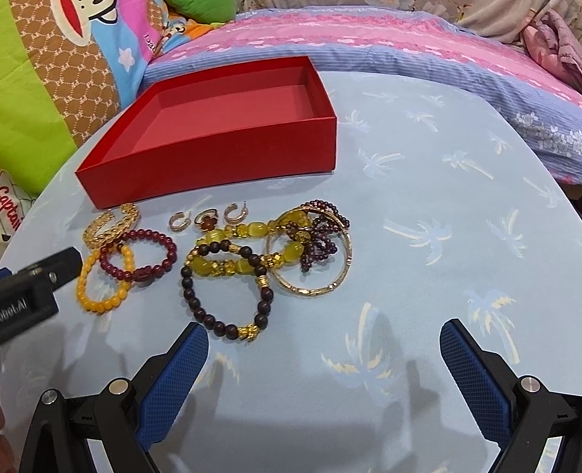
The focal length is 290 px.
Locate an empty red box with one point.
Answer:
(230,128)

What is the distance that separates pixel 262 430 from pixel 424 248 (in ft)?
0.497

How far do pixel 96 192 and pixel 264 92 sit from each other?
0.273m

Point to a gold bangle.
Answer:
(316,292)

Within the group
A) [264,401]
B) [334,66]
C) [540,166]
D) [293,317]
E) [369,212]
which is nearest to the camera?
[264,401]

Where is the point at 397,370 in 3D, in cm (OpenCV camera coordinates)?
(5.4, 7.0, 13.2)

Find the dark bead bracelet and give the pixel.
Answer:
(225, 296)

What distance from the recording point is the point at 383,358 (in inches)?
5.42

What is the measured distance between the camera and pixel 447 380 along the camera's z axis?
0.402 feet

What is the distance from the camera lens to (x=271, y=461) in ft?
0.354

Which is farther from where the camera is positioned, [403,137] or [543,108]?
[543,108]

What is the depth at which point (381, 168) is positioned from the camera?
0.794 ft

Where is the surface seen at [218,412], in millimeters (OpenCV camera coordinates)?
(-40, 90, 127)

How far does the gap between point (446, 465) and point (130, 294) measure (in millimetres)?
221

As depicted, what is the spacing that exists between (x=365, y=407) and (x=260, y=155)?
189 millimetres

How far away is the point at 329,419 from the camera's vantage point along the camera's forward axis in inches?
4.73

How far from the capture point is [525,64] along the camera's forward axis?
0.593 m

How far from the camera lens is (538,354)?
0.384 feet

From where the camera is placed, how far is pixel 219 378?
0.140m

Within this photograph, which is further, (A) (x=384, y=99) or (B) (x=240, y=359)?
(A) (x=384, y=99)
